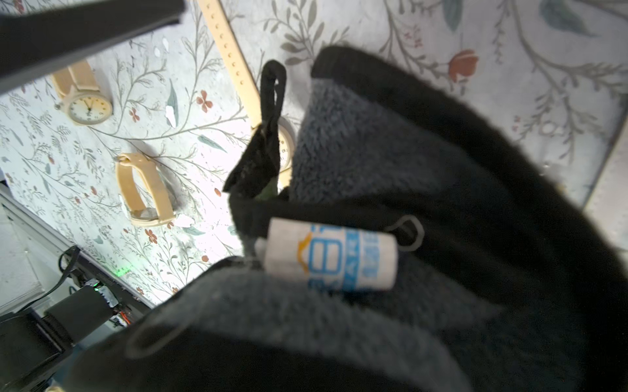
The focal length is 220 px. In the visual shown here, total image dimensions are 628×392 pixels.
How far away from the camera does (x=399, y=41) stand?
0.11 metres

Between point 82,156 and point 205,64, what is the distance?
22.7 cm

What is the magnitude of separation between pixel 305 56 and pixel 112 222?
12.80 inches

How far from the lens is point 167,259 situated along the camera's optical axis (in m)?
0.27

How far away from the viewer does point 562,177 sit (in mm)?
102

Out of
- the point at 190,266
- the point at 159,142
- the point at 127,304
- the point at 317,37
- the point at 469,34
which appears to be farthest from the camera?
the point at 127,304

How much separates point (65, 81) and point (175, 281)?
0.22m

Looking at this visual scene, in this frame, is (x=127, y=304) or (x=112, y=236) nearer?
(x=112, y=236)

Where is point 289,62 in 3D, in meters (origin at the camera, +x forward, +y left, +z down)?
(0.131, 0.013, -0.072)

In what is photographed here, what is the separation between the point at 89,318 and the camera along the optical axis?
322 mm

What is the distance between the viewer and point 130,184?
21.1 centimetres

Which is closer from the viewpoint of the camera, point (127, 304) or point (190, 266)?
point (190, 266)

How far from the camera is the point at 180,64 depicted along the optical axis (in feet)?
0.53

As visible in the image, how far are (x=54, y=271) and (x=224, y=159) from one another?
0.56 meters

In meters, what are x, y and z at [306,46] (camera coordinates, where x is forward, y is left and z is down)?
(0.124, 0.002, -0.076)

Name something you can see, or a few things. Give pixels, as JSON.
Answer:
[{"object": "white label", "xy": [331, 259]}]

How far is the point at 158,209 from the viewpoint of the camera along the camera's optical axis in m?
0.20

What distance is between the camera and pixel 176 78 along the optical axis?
0.17m
